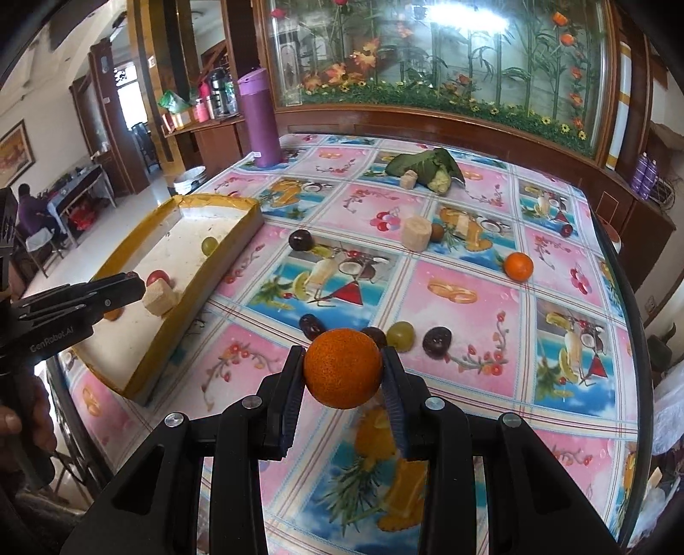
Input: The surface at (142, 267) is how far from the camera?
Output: 12.3 inches.
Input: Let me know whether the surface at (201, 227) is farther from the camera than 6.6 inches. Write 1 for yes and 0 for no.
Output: 1
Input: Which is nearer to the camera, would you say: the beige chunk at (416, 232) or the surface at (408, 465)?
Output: The surface at (408, 465).
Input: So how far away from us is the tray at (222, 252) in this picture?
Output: 10.8 inches.
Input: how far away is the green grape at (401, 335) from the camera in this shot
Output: 7.9 inches.
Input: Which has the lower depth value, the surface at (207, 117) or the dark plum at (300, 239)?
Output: The dark plum at (300, 239).
